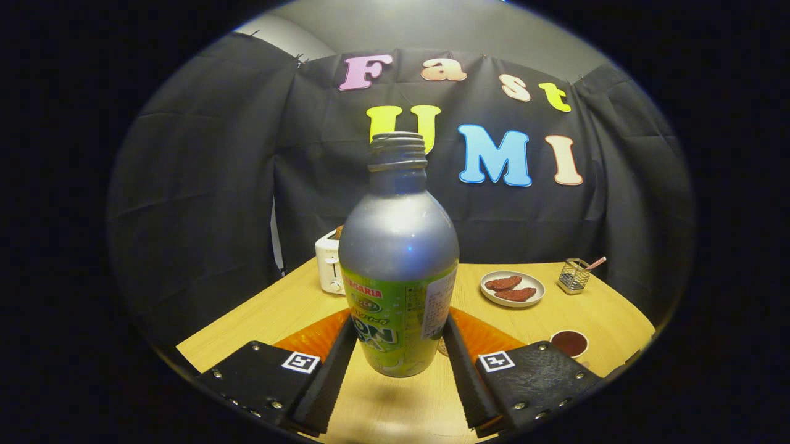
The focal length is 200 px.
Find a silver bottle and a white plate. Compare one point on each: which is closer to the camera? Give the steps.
Silver bottle: at (398, 246), depth ≈ 8.0 cm
White plate: at (513, 288), depth ≈ 47.8 cm
Comparison: 8.0 < 47.8
Closer: silver bottle
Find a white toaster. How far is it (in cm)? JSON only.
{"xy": [329, 265], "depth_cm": 44.5}
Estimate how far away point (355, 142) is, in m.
0.73
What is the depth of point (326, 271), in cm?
45.1
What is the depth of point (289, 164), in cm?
75.4
